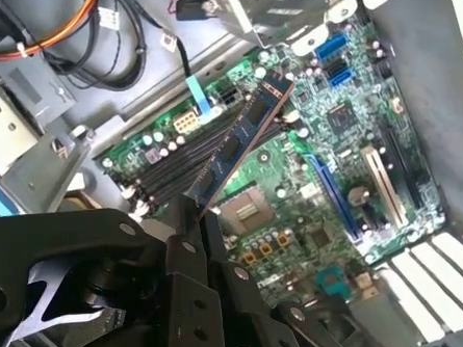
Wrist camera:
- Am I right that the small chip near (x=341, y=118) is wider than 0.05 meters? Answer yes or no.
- no
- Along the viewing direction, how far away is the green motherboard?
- about 0.371 meters
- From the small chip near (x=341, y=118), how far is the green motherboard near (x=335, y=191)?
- about 0.064 meters
